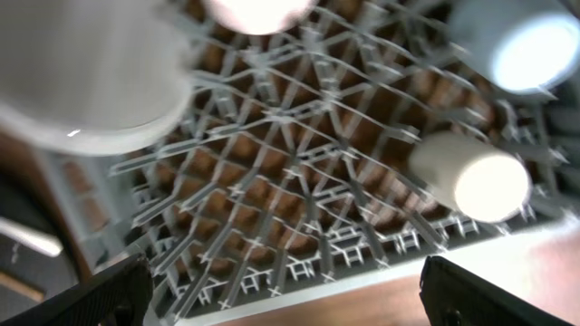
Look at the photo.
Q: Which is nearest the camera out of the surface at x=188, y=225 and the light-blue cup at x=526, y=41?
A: the light-blue cup at x=526, y=41
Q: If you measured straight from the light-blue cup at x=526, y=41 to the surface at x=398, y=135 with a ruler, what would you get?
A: ~115 millimetres
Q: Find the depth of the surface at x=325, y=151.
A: ~330 millimetres
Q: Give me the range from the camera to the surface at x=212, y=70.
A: ~331 millimetres
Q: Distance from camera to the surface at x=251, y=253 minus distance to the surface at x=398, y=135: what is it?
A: ~92 millimetres
